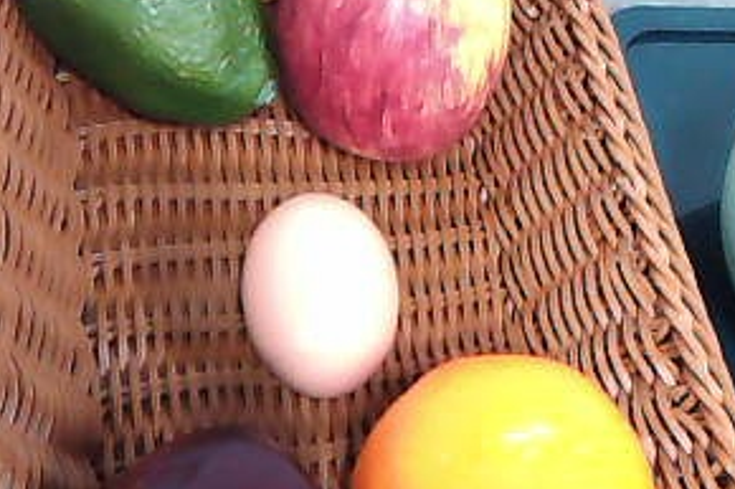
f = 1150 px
To grasp the egg located at x=320, y=269, the gripper must open about 4 cm.
The depth of the egg located at x=320, y=269 is 31 cm.
In terms of distance to the camera, between the orange fruit located at x=500, y=485 and the basket located at x=89, y=226 the larger belongs to the basket.
The distance separating the egg located at x=320, y=269 and the basket located at x=89, y=226 is roughly 8 cm.
